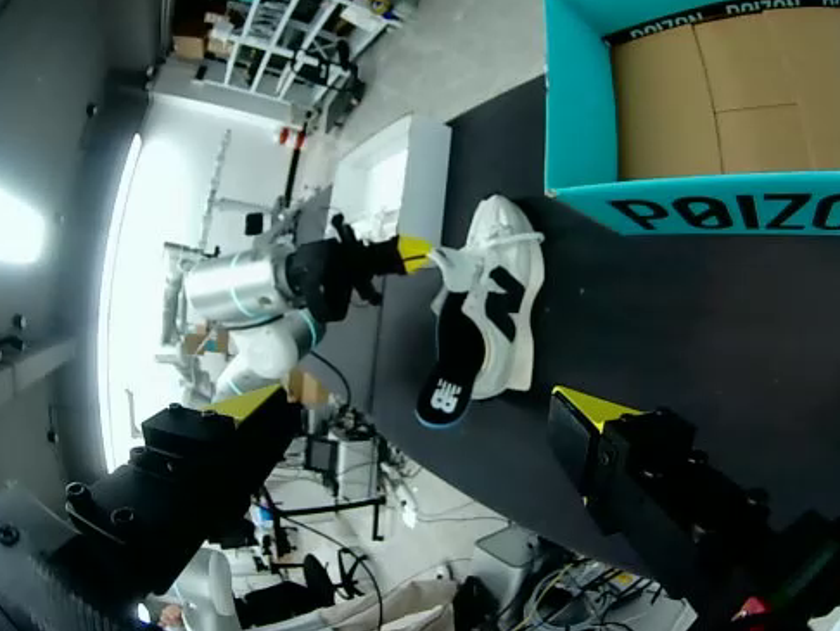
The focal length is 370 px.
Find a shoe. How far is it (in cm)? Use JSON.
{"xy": [493, 279], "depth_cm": 45.6}
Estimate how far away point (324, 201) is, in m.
1.34
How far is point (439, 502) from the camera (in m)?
1.63
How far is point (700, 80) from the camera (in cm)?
29.8
